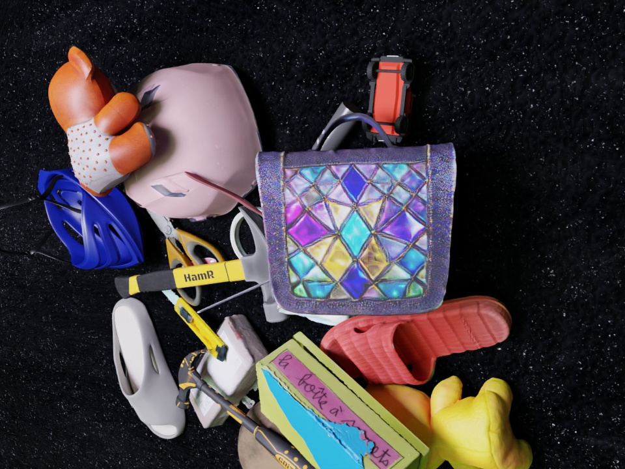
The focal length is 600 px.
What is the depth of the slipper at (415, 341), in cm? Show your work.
Edge pixels: (322, 349), (511, 317)
Actual size across the view ≈ 23.1 cm
Apparent size = sqrt((511 - 322)^2 + (349 - 317)^2) = 192 px
Distance = focal length * actual size / apparent size = 600 * 23.1 / 192 = 72.2 cm
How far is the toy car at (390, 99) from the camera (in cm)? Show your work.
Edge pixels: (395, 55), (395, 143)
Actual size across the view ≈ 10.3 cm
Apparent size = 143 - 55 = 88 px
Distance = focal length * actual size / apparent size = 600 * 10.3 / 88 = 70.2 cm
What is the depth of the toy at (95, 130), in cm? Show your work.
Edge pixels: (69, 48), (125, 178)
Actual size across the view ≈ 18.4 cm
Apparent size = sqrt((125 - 69)^2 + (178 - 48)^2) = 142 px
Distance = focal length * actual size / apparent size = 600 * 18.4 / 142 = 77.7 cm
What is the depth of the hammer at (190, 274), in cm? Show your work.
Edge pixels: (114, 279), (269, 279)
Actual size across the view ≈ 23.9 cm
Apparent size = 269 - 114 = 155 px
Distance = focal length * actual size / apparent size = 600 * 23.9 / 155 = 92.5 cm
